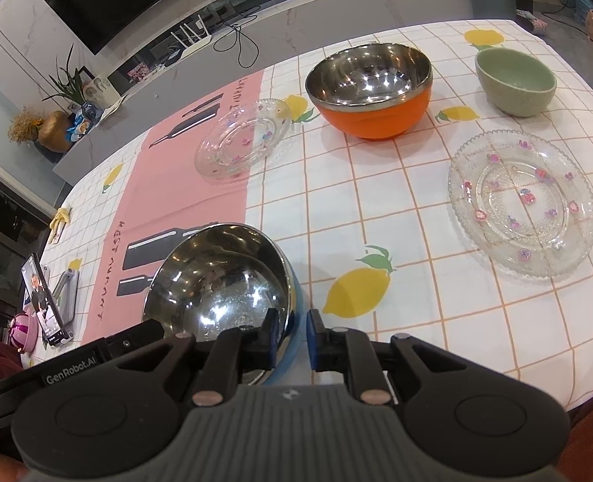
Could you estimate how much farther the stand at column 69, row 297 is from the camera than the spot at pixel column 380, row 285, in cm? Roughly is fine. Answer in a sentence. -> Seen from the camera, the stand at column 69, row 297 lies further off than the spot at pixel column 380, row 285 by about 17 cm.
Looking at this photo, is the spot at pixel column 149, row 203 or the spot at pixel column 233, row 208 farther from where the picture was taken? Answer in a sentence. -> Comparing the spot at pixel column 149, row 203 with the spot at pixel column 233, row 208, the object at greater depth is the spot at pixel column 149, row 203.
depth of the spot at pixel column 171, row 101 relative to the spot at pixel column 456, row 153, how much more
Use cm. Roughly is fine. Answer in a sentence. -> The spot at pixel column 171, row 101 is farther from the camera than the spot at pixel column 456, row 153 by 116 cm.
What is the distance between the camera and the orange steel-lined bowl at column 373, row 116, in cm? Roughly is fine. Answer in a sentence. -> From the viewpoint of this photo, the orange steel-lined bowl at column 373, row 116 is 21 cm away.
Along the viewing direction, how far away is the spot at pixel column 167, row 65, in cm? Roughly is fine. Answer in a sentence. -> The depth of the spot at pixel column 167, row 65 is 125 cm.
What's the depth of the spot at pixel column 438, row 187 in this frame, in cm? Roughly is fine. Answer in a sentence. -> The camera sees the spot at pixel column 438, row 187 at a depth of 22 cm.
